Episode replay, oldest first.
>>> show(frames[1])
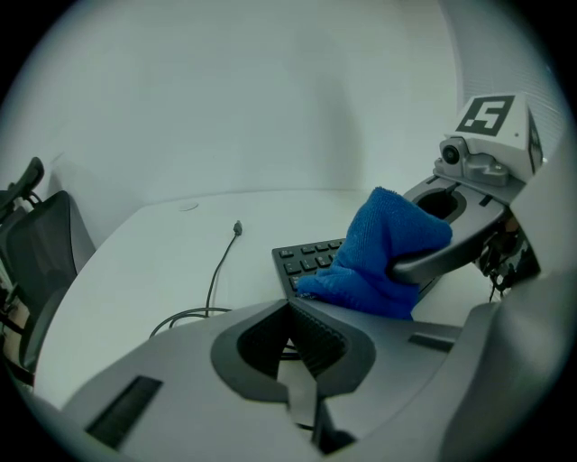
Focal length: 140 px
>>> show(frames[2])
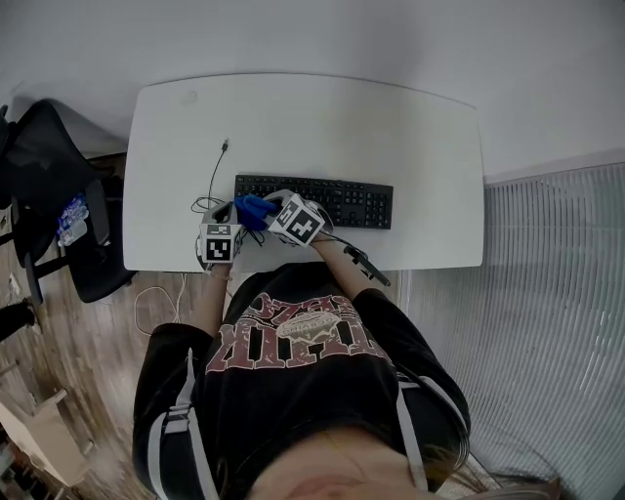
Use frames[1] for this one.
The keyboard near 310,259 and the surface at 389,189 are 31.1 in apart.
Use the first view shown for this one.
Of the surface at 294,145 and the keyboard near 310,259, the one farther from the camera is the surface at 294,145.
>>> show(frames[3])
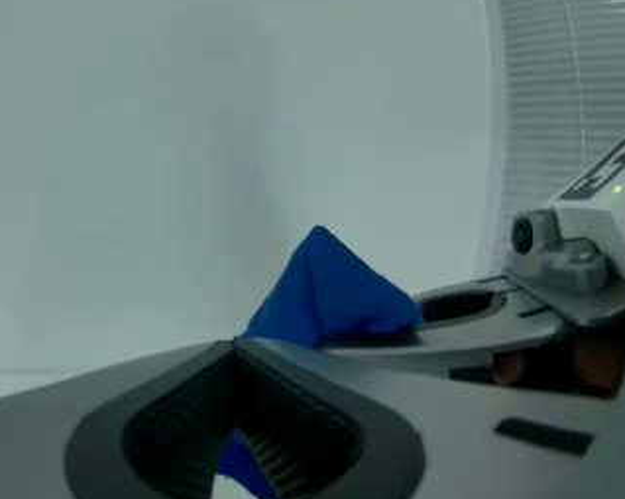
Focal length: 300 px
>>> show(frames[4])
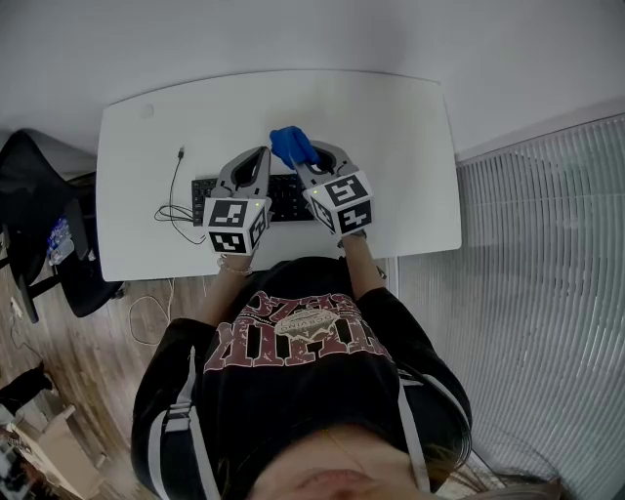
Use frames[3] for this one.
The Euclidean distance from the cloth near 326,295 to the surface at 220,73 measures 17.1 in.
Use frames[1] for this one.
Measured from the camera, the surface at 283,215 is 12.2 in away.
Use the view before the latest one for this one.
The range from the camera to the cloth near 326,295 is 5.0 in.
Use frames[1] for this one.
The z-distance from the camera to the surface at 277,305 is 3.6 in.
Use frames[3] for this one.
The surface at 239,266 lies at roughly 20.2 in from the camera.
